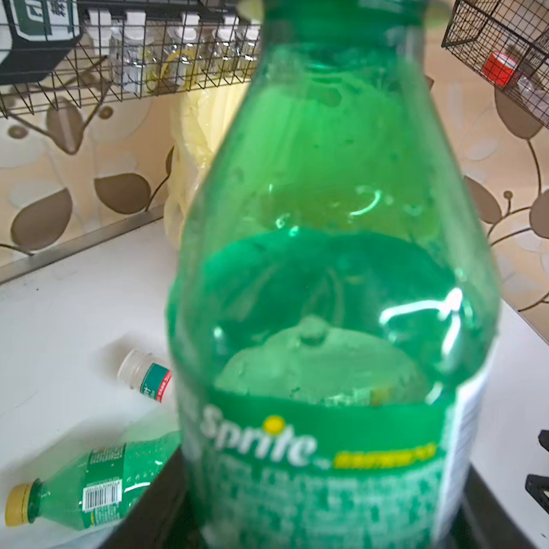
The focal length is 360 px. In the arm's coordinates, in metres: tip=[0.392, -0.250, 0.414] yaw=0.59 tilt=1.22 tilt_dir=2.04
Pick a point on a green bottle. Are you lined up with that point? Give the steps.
Green bottle: at (91, 494)
Where the gripper would land, going straight down: (203, 543)
Error right in the picture ≈ -0.109 m
Error up in the picture ≈ 0.028 m
Picture right, in the arm's axes = (cos(yaw), sin(yaw)) = (cos(0.59), sin(0.59)) = (0.831, 0.556)
Picture up, in the arm's axes = (-sin(yaw), cos(yaw)) = (-0.556, 0.831)
Move = error right × picture right + error up × picture up = -0.109 × (0.831, 0.556) + 0.028 × (-0.556, 0.831) = (-0.106, -0.037) m
Target = tip + move = (0.392, -0.250) + (-0.106, -0.037) = (0.286, -0.287) m
Length of the move = √((-0.106)² + (-0.037)²) = 0.112 m
Lined up (within 0.02 m)? 0.112 ≥ 0.02, so no
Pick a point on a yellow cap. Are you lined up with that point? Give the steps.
Yellow cap: at (16, 510)
Where the gripper would land, going straight down: (203, 543)
Error right in the picture ≈ -0.167 m
Error up in the picture ≈ 0.019 m
Picture right, in the arm's axes = (cos(yaw), sin(yaw)) = (cos(0.59), sin(0.59)) = (0.831, 0.556)
Picture up, in the arm's axes = (-sin(yaw), cos(yaw)) = (-0.556, 0.831)
Move = error right × picture right + error up × picture up = -0.167 × (0.831, 0.556) + 0.019 × (-0.556, 0.831) = (-0.149, -0.077) m
Target = tip + move = (0.392, -0.250) + (-0.149, -0.077) = (0.243, -0.327) m
Length of the move = √((-0.149)² + (-0.077)²) = 0.168 m
Lined up (within 0.02 m)? 0.168 ≥ 0.02, so no
